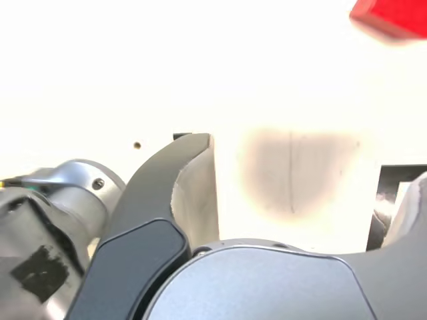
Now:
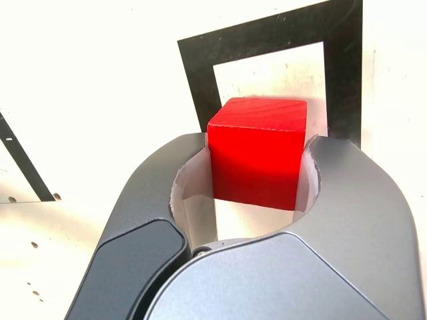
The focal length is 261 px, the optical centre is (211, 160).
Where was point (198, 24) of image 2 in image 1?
[399, 162]
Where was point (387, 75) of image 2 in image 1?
out of view
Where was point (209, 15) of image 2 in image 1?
[409, 159]
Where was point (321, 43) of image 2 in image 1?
out of view
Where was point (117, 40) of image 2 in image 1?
[335, 160]
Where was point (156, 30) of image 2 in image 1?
[368, 160]
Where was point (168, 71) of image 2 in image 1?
[364, 182]
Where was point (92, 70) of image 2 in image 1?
[304, 173]
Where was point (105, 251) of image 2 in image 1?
on the gripper
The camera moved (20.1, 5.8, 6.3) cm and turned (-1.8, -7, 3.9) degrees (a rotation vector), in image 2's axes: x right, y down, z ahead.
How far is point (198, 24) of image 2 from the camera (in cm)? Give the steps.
Same point in image 1: (399, 162)
Lens distortion: small
Without the rotation = (399, 162) rotated by (1.8, 7, -3.9) degrees = (452, 138)
Parallax in x = 452 - 198 = 254 px
Pixels from centre = 452 - 211 = 241 px
Depth = (focal length * move right - pixels from centre * move ahead) / parallax = (261 * 20.1 - 241 * 6.3) / 254 = (5246.1 - 1518.3) / 254 = 3727.8 / 254 = 14.7 cm
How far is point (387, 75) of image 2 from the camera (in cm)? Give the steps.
Same point in image 1: out of view, so can't triangulate
Depth: about 13.4 cm
